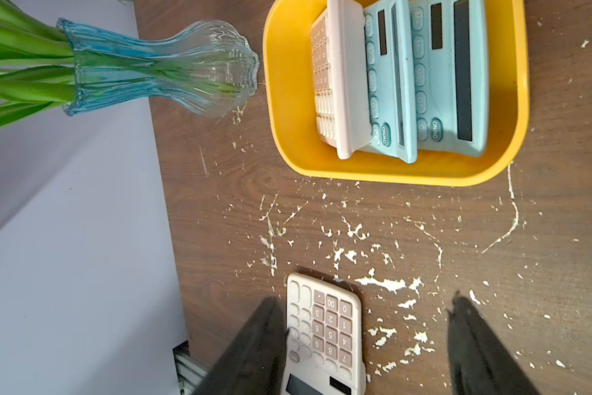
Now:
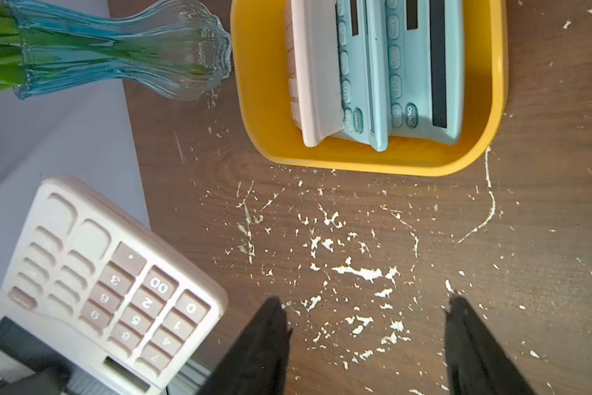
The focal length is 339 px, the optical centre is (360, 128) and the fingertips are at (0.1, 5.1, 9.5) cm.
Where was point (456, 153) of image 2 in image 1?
[481, 165]
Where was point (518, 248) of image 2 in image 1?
[542, 257]
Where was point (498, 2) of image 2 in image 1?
[521, 24]
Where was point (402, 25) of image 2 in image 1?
[427, 45]
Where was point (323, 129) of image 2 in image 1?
[354, 143]
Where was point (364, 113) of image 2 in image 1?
[392, 128]
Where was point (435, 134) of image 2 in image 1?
[460, 147]
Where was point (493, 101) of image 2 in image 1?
[519, 116]
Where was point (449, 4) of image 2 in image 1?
[474, 26]
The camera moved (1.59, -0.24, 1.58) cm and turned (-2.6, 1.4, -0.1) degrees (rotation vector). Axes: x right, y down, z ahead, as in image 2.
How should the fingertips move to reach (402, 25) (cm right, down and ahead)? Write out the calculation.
Same point in image 1: (427, 45)
Lens distortion: small
Without the rotation = (427, 45) rotated by (2.6, -1.4, 0.1) degrees = (419, 29)
Parallax in x = 419 - 402 = 17 px
Pixels from centre = 419 - 360 = 59 px
Depth = (focal length * move right - pixels from centre * move ahead) / parallax = (339 * 1.59 - 59 * 1.58) / 17 = (539.01 - 93.22) / 17 = 445.79 / 17 = 26.2 cm
Right of the camera ≈ 3.2 cm
Down from the camera ≈ -7.4 cm
Offset = (right, down, depth) - fingertips = (3.2, -7.4, 26.2) - (0.1, 5.1, 9.5) = (3.1, -12.5, 16.7) cm
Is that point where the fingertips would close? no
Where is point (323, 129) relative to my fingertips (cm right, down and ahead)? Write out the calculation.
Same point in image 1: (354, 143)
Lens distortion: small
Without the rotation = (354, 143) rotated by (2.6, -1.4, 0.1) degrees = (346, 128)
Parallax in x = 346 - 323 = 23 px
Pixels from centre = 346 - 360 = -14 px
Depth = (focal length * move right - pixels from centre * move ahead) / parallax = (339 * 1.59 - (-14) * 1.58) / 23 = (539.01 - (-22.12)) / 23 = 561.13 / 23 = 24.4 cm
Right of the camera = (x - centre x) * depth / focal length = (323 - 360) * 24.4 / 339 = -2.7 cm
Down from the camera = (y - centre y) * depth / focal length = (129 - 128) * 24.4 / 339 = 0.1 cm
Offset = (right, down, depth) - fingertips = (-2.7, 0.1, 24.4) - (0.1, 5.1, 9.5) = (-2.8, -5.0, 14.9) cm
Is that point where the fingertips would close? no
